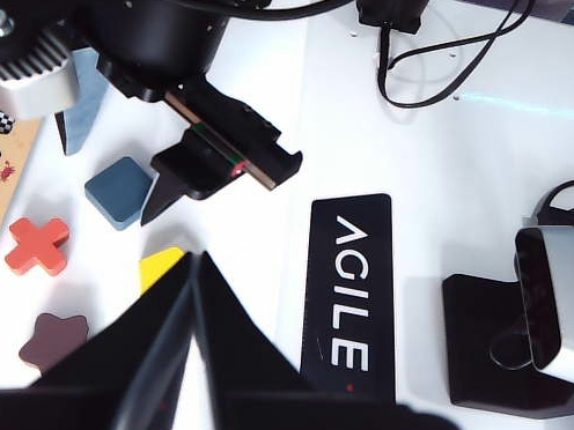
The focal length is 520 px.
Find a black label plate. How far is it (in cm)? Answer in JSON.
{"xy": [347, 360], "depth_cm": 44.9}
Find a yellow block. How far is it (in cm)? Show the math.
Location: (154, 266)
Endpoints: (140, 279), (174, 246)
Apparent size = sqrt((174 - 140)^2 + (279 - 246)^2) = 47 px
Physical size ≈ 3.4 cm
Depth = focal length * physical size / apparent size = 520 * 3.4 / 47 = 37.6 cm
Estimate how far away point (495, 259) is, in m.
0.52
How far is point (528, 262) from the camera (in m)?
0.37
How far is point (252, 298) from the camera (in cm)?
39.8
